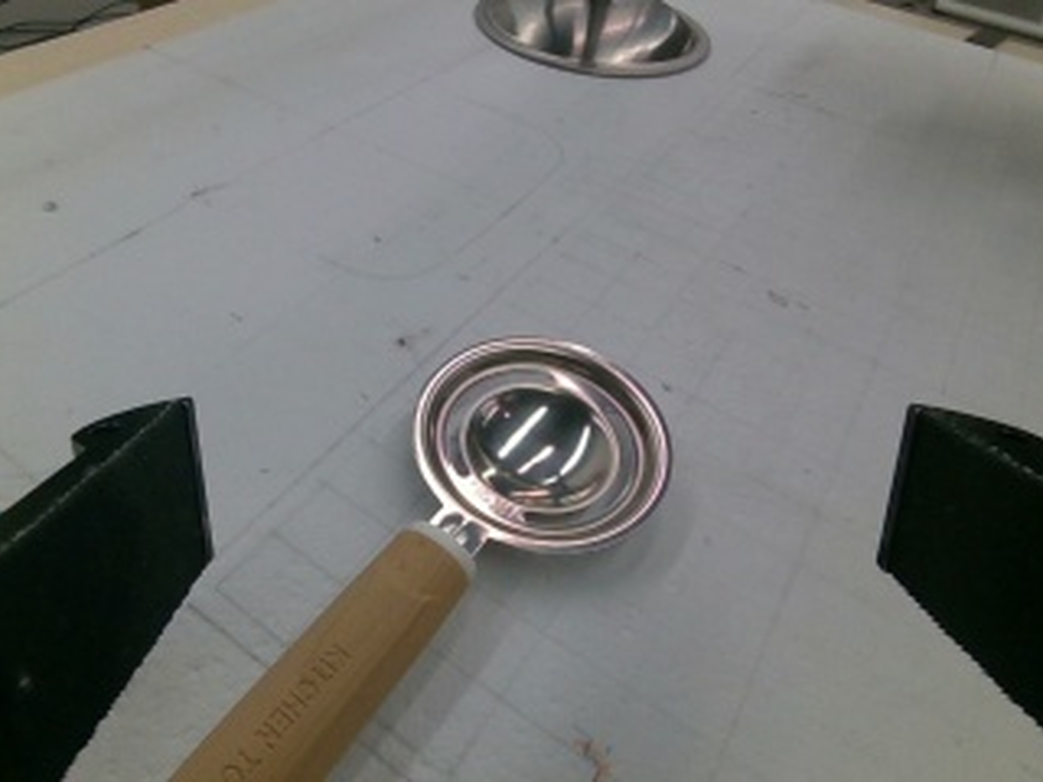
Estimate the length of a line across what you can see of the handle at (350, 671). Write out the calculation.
True size ≈ 2.2 cm
Edges: (307, 631), (383, 702)
Size in the image = sqrt((383 - 307)^2 + (702 - 631)^2) = 104 px
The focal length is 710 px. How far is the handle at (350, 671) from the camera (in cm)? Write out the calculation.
Distance = focal length * true size / size in the image = 710 * 2.2 / 104 = 15.0 cm
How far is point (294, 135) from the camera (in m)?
0.325
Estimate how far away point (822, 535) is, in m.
0.201
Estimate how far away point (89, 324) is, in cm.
23.1
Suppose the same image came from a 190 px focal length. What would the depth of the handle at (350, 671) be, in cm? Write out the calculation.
Distance = focal length * true size / size in the image = 190 * 2.2 / 104 = 4.0 cm
